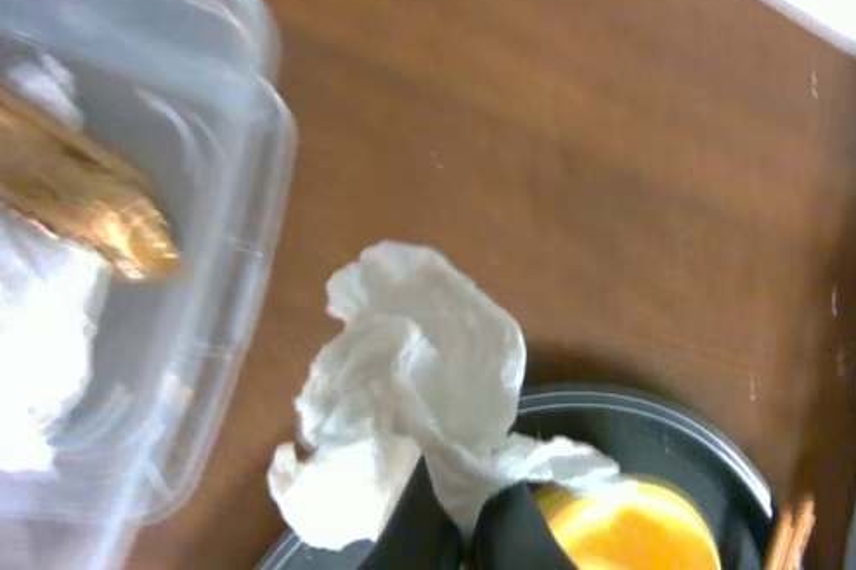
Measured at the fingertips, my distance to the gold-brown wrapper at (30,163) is 20 cm.
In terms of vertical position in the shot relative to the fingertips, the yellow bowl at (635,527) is further down.
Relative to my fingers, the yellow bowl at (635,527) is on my right.
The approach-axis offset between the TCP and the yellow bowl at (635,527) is 12 cm.
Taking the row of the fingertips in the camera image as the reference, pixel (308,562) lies below it.
